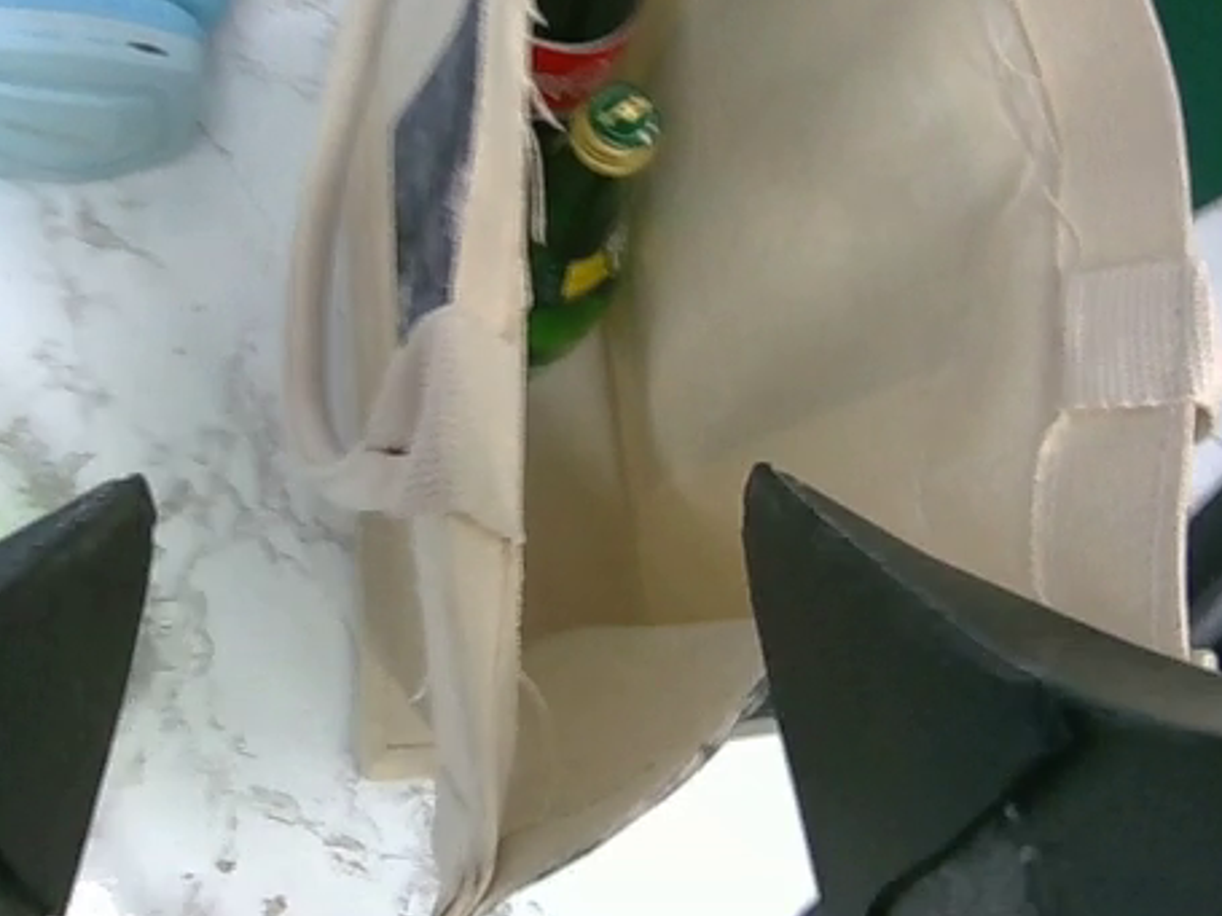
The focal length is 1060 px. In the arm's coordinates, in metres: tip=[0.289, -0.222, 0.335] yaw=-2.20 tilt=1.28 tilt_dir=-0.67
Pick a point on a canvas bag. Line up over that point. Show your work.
Canvas bag: at (914, 286)
Spot straight below the gripper: (338, 709)
Offset right in the image ≈ 0.149 m
Offset up in the image ≈ 0.097 m
Image right, in the arm's axes = (cos(yaw), sin(yaw)) = (cos(-2.20), sin(-2.20)) = (-0.589, -0.808)
Image up, in the arm's axes = (-sin(yaw), cos(yaw)) = (0.808, -0.589)
Move = offset right × image right + offset up × image up = 0.149 × (-0.589, -0.808) + 0.097 × (0.808, -0.589) = (-0.009, -0.178) m
Target = tip + move = (0.289, -0.222) + (-0.009, -0.178) = (0.280, -0.400) m
Distance to move = √((-0.009)² + (-0.178)²) = 0.178 m
Lined up to begin with (within 0.02 m)? 0.178 ≥ 0.02, so no
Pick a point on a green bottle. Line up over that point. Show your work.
Green bottle: at (592, 157)
Spot straight below the gripper: (338, 709)
Offset right in the image ≈ 0.066 m
Offset up in the image ≈ 0.156 m
Image right, in the arm's axes = (cos(yaw), sin(yaw)) = (cos(-2.20), sin(-2.20)) = (-0.589, -0.808)
Image up, in the arm's axes = (-sin(yaw), cos(yaw)) = (0.808, -0.589)
Move = offset right × image right + offset up × image up = 0.066 × (-0.589, -0.808) + 0.156 × (0.808, -0.589) = (0.087, -0.145) m
Target = tip + move = (0.289, -0.222) + (0.087, -0.145) = (0.376, -0.367) m
Distance to move = √(0.087² + (-0.145)²) = 0.169 m
Lined up to begin with (within 0.02 m)? 0.169 ≥ 0.02, so no
